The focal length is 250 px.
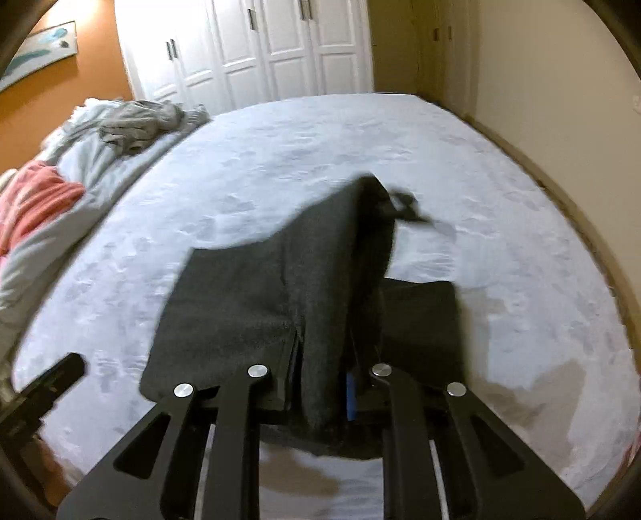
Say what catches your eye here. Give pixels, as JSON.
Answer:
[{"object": "pants", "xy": [281, 304]}]

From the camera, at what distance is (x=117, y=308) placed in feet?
1.00

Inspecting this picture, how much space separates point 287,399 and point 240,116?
1.36m

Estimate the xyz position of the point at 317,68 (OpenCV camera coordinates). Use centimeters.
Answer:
(-2.1, -157.2, 157.0)

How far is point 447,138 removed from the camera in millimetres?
604

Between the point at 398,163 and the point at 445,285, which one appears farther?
the point at 398,163

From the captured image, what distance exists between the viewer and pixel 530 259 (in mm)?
275

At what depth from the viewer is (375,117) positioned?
2.551 feet

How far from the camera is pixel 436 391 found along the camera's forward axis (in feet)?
0.23

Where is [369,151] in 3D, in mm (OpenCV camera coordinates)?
(120, -265, 555)

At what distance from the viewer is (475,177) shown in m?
0.44

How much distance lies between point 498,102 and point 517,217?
2.30 metres

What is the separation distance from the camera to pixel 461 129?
0.68m

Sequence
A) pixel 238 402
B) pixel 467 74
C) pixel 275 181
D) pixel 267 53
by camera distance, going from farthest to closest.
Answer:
pixel 467 74
pixel 267 53
pixel 275 181
pixel 238 402

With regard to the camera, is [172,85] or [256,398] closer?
[256,398]

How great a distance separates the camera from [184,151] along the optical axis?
0.83 meters

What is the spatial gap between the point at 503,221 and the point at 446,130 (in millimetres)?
497

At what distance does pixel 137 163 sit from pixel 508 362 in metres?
1.23
